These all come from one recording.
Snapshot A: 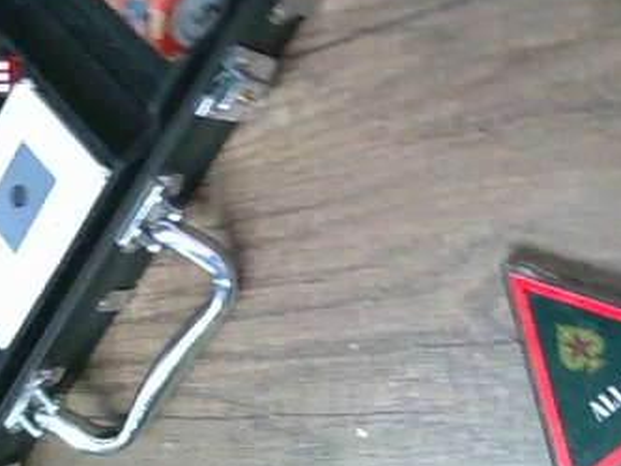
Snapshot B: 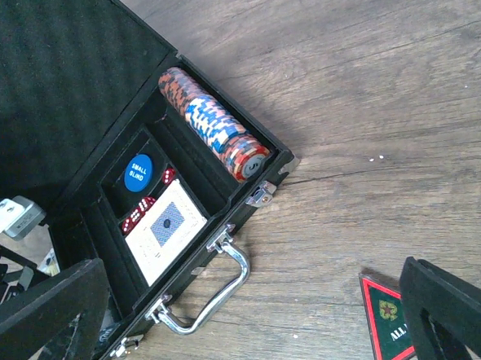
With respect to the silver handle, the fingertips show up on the right side of the frame.
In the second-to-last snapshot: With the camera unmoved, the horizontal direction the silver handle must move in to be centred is right.
